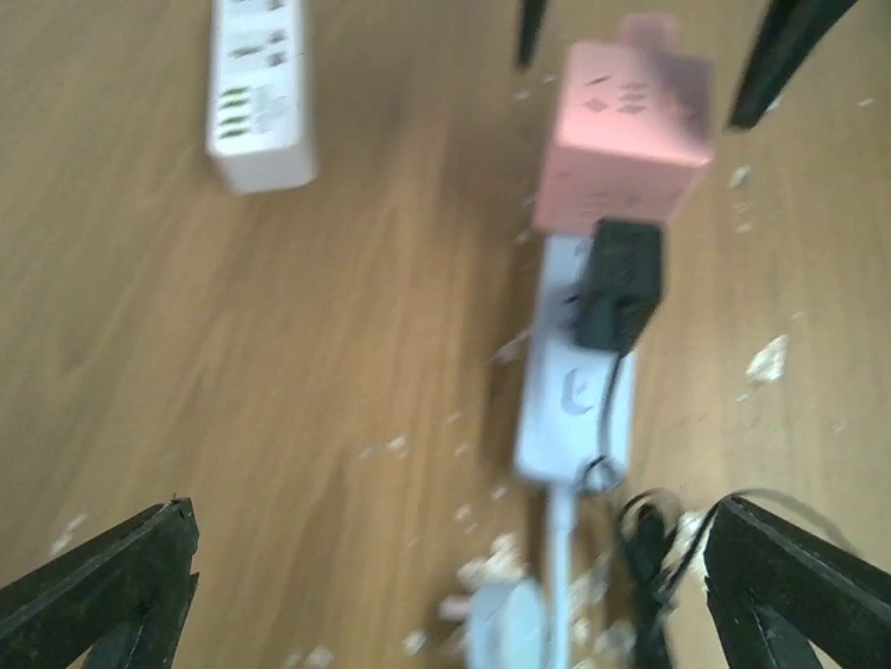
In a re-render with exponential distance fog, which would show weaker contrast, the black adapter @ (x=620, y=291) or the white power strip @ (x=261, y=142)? the white power strip
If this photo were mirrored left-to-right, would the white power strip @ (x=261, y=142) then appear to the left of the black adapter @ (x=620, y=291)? no
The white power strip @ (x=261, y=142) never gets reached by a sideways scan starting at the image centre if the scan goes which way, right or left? right
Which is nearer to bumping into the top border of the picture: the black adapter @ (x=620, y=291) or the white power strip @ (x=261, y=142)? the white power strip
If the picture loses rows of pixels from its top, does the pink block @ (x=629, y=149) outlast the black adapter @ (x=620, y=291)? no
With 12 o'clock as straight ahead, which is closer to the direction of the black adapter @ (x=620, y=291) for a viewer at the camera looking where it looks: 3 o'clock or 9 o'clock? 3 o'clock
